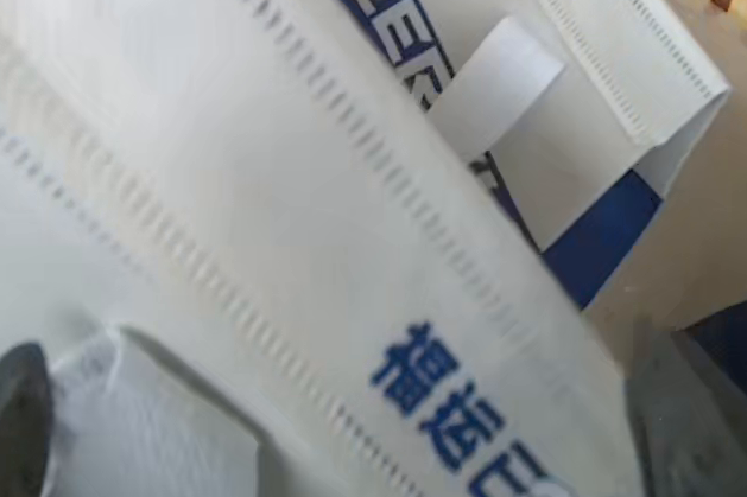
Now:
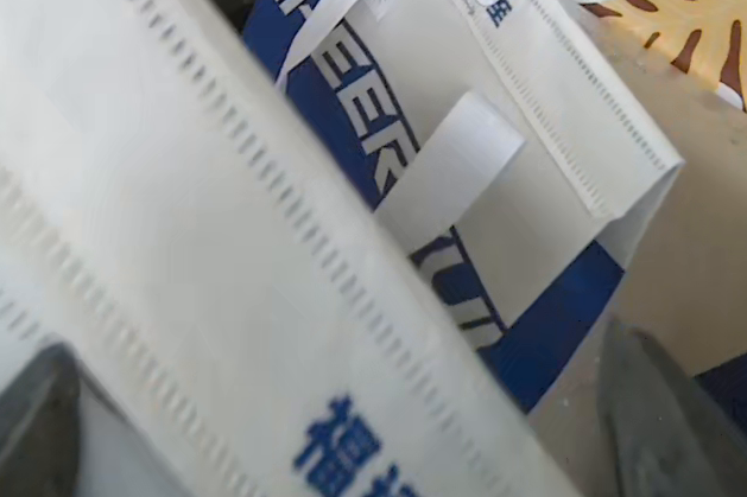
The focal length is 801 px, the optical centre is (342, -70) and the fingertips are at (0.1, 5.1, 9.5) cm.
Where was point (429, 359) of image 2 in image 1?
[509, 291]
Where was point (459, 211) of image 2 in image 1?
[494, 137]
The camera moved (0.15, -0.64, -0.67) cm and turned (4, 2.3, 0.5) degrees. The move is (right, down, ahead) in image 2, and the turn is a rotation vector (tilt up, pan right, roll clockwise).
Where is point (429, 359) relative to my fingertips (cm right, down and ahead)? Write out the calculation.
In image 1: (509, 291)
Lens distortion: small, but non-square pixels can throw off triangulation
Depth by eye ≈ 9.5 cm
Right of the camera ≈ 1.0 cm
Down from the camera ≈ 4.7 cm
Offset = (right, down, depth) − fingertips = (1.0, 4.7, 9.5) − (0.1, 5.1, 9.5) = (0.9, -0.4, 0.0) cm
Between the fingers? yes
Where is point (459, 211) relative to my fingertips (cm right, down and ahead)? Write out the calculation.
In image 1: (494, 137)
Lens distortion: small, but non-square pixels can throw off triangulation
Depth by eye ≈ 28.4 cm
Right of the camera ≈ 4.1 cm
Down from the camera ≈ 9.3 cm
Offset = (right, down, depth) − fingertips = (4.1, 9.3, 28.4) − (0.1, 5.1, 9.5) = (4.0, 4.2, 18.9) cm
Between the fingers? no
